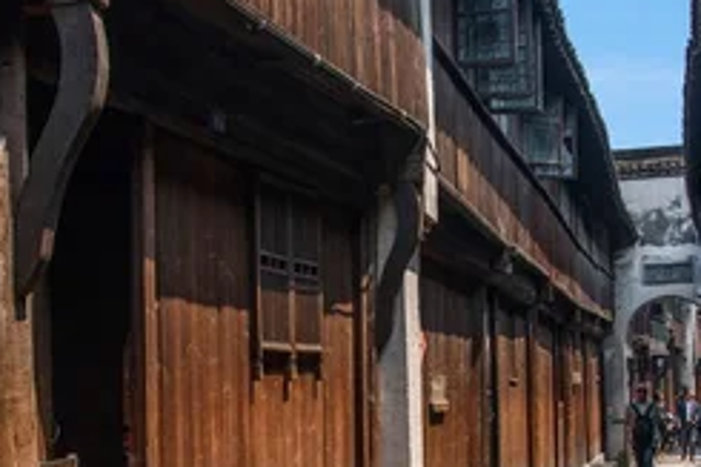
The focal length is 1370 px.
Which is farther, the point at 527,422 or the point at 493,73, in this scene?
the point at 527,422

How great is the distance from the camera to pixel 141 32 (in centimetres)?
612

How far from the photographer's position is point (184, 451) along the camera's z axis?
633 centimetres

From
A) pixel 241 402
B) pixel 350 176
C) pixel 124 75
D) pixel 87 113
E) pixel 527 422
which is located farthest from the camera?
pixel 527 422

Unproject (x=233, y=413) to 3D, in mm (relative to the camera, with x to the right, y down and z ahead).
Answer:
(-602, 923, 6955)

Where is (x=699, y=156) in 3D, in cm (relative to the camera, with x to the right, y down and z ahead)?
(634, -138, 2514)

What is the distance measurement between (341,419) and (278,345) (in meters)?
1.26

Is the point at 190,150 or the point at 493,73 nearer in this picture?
the point at 190,150

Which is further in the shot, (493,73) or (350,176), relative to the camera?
(493,73)

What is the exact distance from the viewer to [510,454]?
16550 mm

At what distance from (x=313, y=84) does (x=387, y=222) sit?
2050 millimetres

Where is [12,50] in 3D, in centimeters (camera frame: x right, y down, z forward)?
(-118, -63, 485)

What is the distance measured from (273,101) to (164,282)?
1.60m

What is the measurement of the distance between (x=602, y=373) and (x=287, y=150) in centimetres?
2497

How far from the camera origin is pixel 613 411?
31.1 meters

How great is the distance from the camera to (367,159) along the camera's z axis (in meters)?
9.06

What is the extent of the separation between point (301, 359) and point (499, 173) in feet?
21.4

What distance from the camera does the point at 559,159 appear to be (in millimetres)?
18422

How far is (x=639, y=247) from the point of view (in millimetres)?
32232

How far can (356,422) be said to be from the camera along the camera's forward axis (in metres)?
8.91

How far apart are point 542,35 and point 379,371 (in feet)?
25.5

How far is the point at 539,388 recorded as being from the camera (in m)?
19.3

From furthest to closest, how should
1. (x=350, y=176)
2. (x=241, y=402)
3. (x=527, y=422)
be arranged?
(x=527, y=422), (x=350, y=176), (x=241, y=402)
